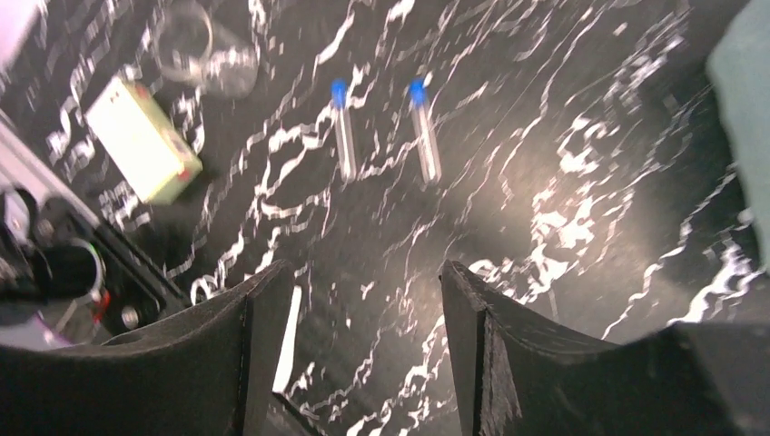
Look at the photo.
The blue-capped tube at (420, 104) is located 21 cm from the end effector's fingertips.
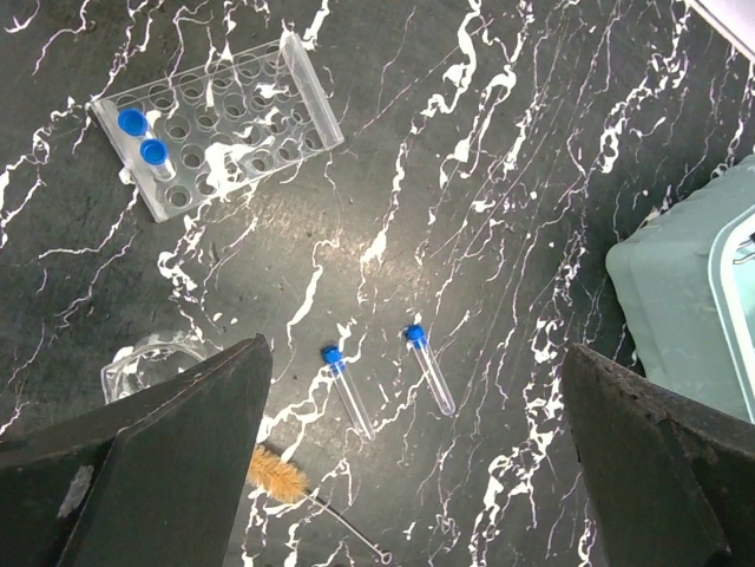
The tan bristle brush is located 28 cm from the end effector's fingertips.
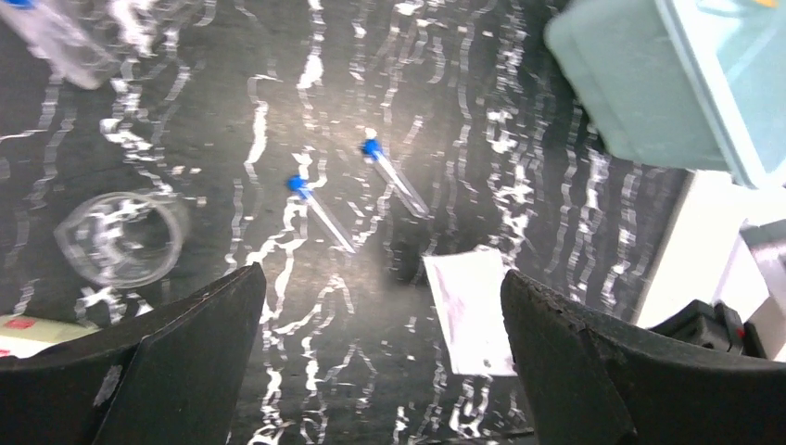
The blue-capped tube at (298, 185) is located 19 cm from the end effector's fingertips.
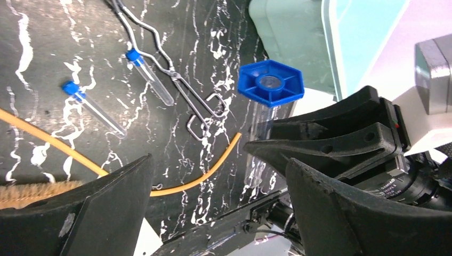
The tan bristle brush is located 20 cm from the end effector's fingertips.
